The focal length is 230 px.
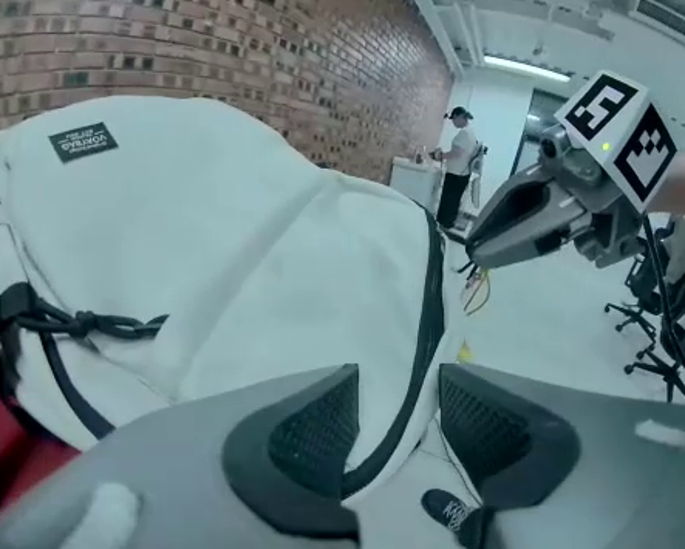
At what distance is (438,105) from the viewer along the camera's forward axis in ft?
8.94

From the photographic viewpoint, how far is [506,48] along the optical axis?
1.80m

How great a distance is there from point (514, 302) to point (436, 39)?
10.293ft

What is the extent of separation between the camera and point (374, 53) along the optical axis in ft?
4.41

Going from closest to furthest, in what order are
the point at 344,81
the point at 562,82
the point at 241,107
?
the point at 241,107
the point at 344,81
the point at 562,82

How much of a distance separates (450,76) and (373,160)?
8.031ft

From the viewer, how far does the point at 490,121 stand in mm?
2708

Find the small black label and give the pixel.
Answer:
(82,143)

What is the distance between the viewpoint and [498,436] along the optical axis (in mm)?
58

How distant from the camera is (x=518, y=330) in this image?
136.4 centimetres

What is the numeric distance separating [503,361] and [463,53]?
4144 millimetres

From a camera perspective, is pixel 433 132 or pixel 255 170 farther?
pixel 433 132

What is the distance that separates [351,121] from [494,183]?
9.131 feet

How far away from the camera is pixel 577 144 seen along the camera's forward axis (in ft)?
0.35

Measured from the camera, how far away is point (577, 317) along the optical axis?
1399 millimetres

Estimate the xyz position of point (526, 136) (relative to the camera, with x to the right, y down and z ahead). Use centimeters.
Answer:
(278.6, -215.5, 254.1)

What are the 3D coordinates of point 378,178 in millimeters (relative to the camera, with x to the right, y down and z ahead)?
(345, -995, 2276)

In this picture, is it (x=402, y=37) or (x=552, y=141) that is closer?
(x=552, y=141)
